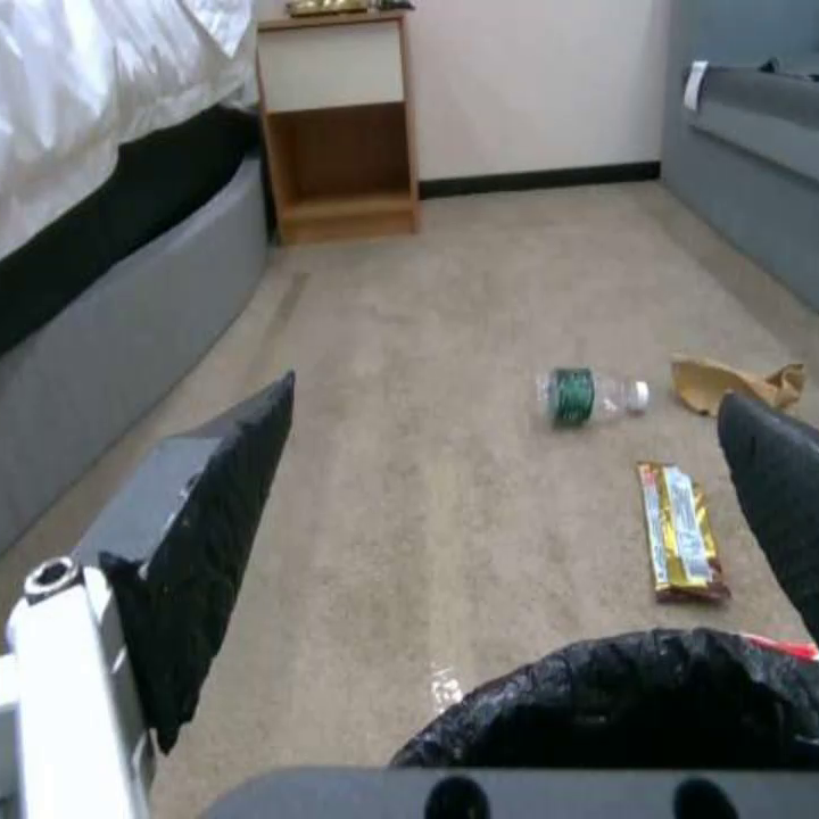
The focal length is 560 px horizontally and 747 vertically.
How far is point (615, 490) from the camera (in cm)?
73.4
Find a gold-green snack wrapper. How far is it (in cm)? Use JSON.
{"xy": [685, 561], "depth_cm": 61.7}
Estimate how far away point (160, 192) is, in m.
0.992
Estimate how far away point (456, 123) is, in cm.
180.2
